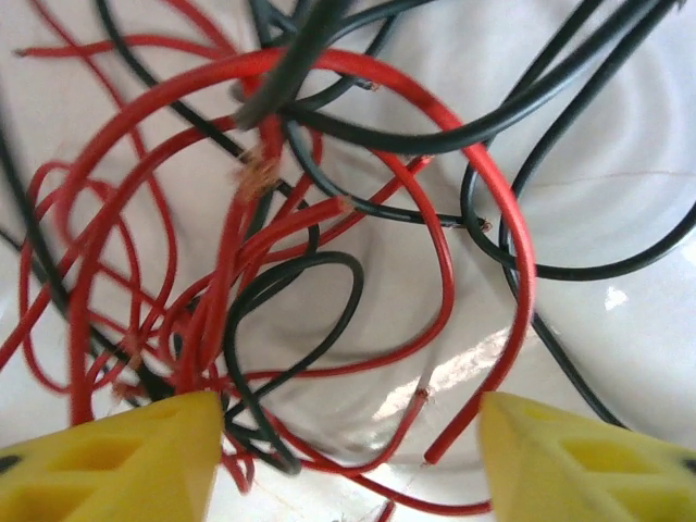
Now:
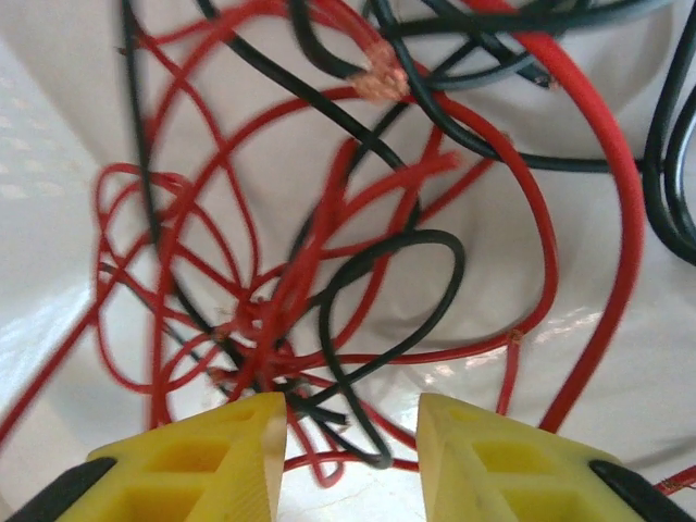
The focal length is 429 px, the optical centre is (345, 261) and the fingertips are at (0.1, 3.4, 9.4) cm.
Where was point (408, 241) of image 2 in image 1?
[310, 262]
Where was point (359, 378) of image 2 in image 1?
[267, 394]
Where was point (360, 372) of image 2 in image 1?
[268, 387]
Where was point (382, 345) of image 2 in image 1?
[289, 358]
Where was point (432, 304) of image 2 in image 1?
[334, 317]
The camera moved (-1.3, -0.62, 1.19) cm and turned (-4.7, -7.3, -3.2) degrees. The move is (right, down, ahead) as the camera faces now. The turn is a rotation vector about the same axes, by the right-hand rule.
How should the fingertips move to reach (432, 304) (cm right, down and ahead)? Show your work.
Match in image 1: (334, 317)
Lens distortion: small
With the camera's turn undone = (334, 317) rotated by (4.7, 7.3, 3.2) degrees = (387, 282)
Parallax in x = 387 - 432 = -45 px
Pixels from centre = 387 - 345 = 42 px
Depth = (focal length * move right - pixels from centre * move ahead) / parallax = (429 * (-1.3) - 42 * 1.19) / (-45) = (-557.7 - 49.98) / (-45) = -607.68 / (-45) = 13.5 cm
Right of the camera = (x - centre x) * depth / focal length = (432 - 345) * 13.5 / 429 = 2.7 cm
Down from the camera = (y - centre y) * depth / focal length = (304 - 261) * 13.5 / 429 = 1.4 cm
From the fingertips = (right, down, depth) - fingertips = (2.7, 1.4, 13.5) - (0.1, 3.4, 9.4) = (2.6, -2.0, 4.1) cm
Between the fingers? no
